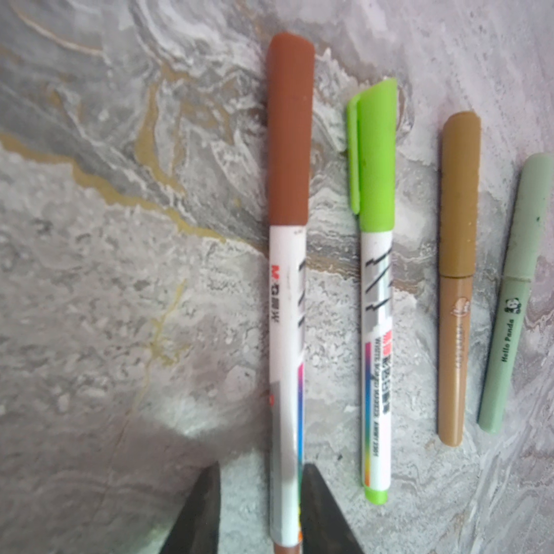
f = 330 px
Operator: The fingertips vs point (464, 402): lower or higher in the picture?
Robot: Lower.
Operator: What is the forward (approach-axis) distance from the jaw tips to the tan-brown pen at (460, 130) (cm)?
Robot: 7.3 centimetres.
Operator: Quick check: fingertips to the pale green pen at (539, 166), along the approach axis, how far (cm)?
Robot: 11.1 centimetres.
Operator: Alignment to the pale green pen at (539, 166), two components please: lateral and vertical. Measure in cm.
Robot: Right 13.8 centimetres; up 6.6 centimetres.
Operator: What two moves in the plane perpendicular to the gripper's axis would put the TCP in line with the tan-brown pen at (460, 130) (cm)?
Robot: Right 7.4 centimetres; up 8.2 centimetres.
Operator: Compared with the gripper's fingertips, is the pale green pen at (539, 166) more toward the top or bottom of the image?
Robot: Top.
